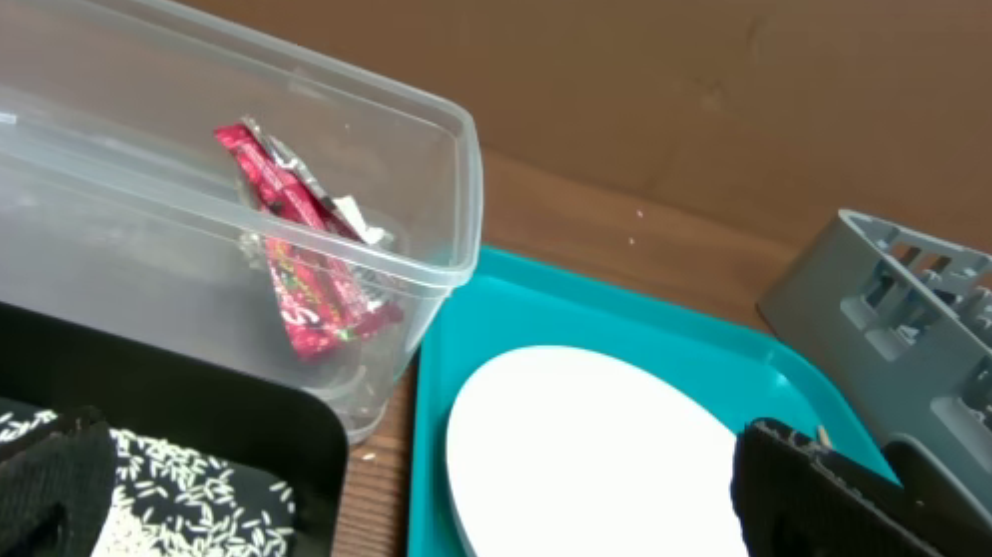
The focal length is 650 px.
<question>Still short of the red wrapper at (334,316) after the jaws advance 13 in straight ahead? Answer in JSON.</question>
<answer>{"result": false}</answer>
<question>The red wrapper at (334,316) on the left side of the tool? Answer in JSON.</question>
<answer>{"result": true}</answer>
